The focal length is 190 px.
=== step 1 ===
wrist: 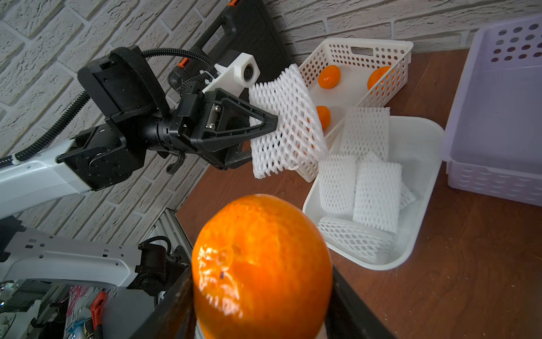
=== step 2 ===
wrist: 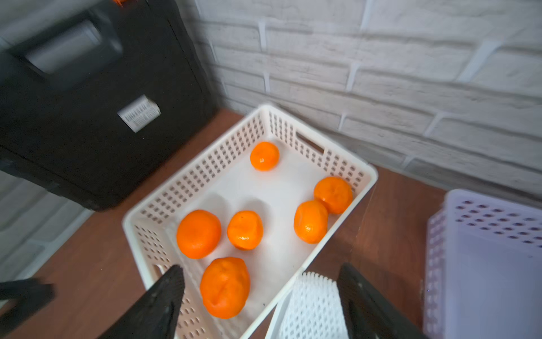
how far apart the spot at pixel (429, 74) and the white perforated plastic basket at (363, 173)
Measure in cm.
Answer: 14.7 cm.
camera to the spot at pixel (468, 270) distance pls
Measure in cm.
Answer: 26.3 cm.
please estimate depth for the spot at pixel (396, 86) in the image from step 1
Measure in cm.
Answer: 40.2 cm.
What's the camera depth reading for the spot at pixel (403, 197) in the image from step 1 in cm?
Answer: 30.2 cm.
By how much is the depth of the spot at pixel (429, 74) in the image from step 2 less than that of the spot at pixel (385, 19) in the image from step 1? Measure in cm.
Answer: 20.8 cm.
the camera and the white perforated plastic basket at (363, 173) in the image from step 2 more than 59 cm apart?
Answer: No.
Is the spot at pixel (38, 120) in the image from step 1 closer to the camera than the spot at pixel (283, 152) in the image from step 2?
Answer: No.
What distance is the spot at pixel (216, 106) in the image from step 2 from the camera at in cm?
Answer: 51.4 cm.
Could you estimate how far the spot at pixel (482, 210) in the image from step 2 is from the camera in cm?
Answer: 25.2 cm.
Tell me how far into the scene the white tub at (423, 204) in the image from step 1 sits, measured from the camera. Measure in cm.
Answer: 24.9 cm.
